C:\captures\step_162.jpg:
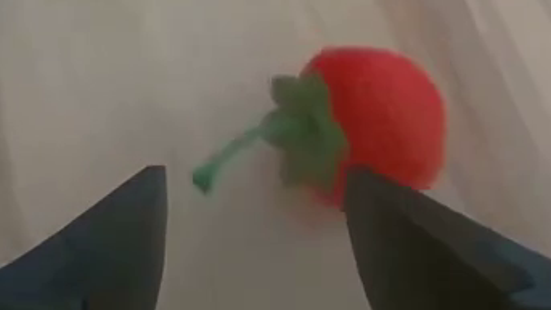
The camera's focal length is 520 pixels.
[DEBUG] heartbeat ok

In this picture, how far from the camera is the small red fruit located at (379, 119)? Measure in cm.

It's roughly 12 cm from the lens.

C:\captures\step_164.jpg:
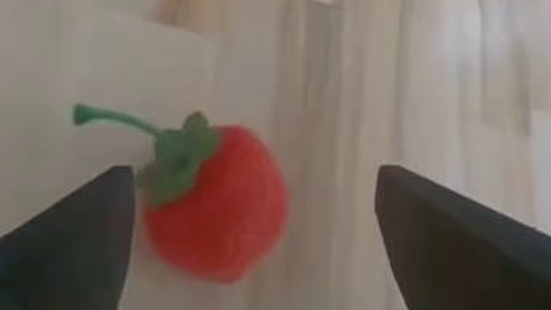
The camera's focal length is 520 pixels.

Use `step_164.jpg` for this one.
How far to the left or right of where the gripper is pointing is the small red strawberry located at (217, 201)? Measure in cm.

Looks like 1 cm to the left.

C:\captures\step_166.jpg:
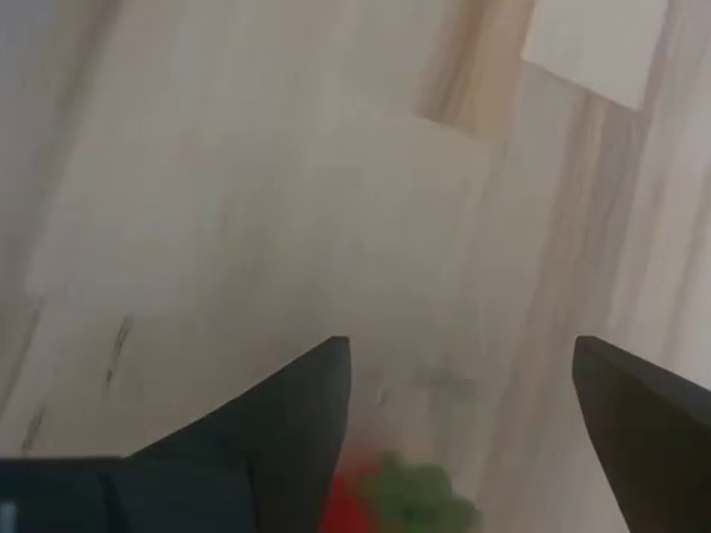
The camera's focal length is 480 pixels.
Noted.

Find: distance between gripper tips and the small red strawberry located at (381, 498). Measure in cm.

I'd put it at 5 cm.

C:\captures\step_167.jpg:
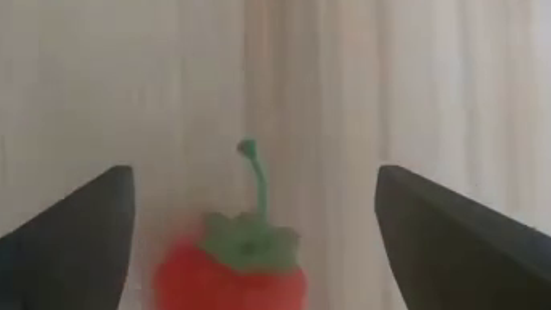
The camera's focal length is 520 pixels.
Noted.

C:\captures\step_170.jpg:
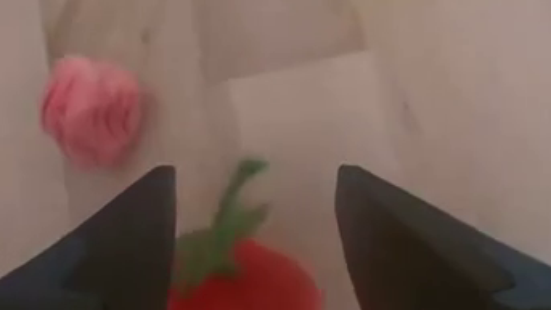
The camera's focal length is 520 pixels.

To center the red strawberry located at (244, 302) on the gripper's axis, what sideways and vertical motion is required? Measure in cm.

Jog 0 cm to the left and 4 cm down.

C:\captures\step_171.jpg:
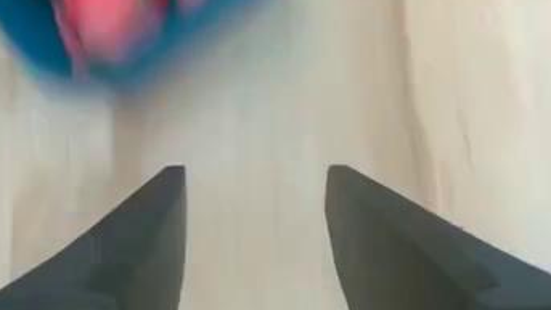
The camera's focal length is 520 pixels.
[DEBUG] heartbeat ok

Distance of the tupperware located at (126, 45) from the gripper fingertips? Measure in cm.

roughly 11 cm

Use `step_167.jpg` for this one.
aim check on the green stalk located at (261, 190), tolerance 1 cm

No.

